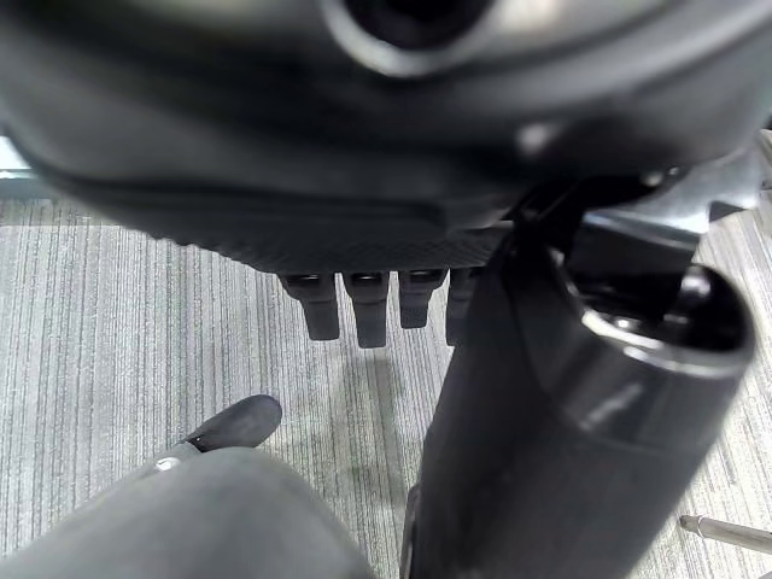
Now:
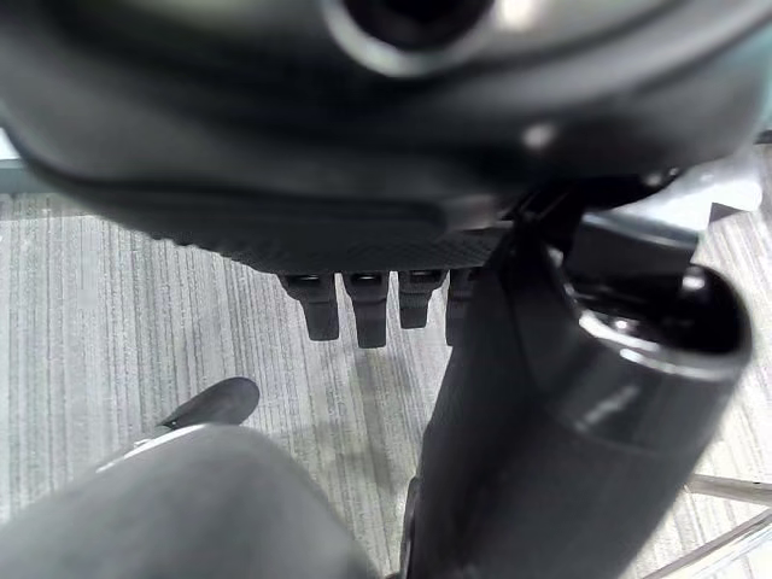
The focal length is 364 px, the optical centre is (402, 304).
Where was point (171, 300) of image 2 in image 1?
[203, 314]
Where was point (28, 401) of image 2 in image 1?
[55, 407]
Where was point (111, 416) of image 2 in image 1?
[136, 427]
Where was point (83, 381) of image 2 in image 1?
[112, 391]
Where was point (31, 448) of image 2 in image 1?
[56, 455]
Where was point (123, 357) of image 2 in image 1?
[152, 368]
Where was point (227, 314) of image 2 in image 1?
[256, 330]
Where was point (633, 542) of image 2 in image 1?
on the gripper
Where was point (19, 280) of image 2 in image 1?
[55, 286]
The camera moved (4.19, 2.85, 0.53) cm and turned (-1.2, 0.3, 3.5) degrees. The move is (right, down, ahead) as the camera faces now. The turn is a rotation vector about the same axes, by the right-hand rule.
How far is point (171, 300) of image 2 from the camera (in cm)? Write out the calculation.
In image 1: (203, 314)
Lens distortion: small
Corrected for the turn = (203, 314) rotated by (1.2, -0.3, -3.5) degrees = (201, 319)
Shift in x = 201 - 171 = 30 px
Pixels from centre = 201 - 402 = -201 px
Depth = (focal length * move right - pixels from centre * move ahead) / shift = (364 * 4.19 - (-201) * 0.53) / 30 = (1525.16 - (-106.53)) / 30 = 1631.69 / 30 = 54.4 cm
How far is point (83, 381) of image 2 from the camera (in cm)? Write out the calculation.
In image 1: (112, 391)
Lens distortion: small
Corrected for the turn = (112, 391) rotated by (1.2, -0.3, -3.5) degrees = (116, 401)
Shift in x = 116 - 83 = 33 px
Pixels from centre = 116 - 402 = -286 px
Depth = (focal length * move right - pixels from centre * move ahead) / shift = (364 * 4.19 - (-286) * 0.53) / 33 = (1525.16 - (-151.58)) / 33 = 1676.74 / 33 = 50.8 cm
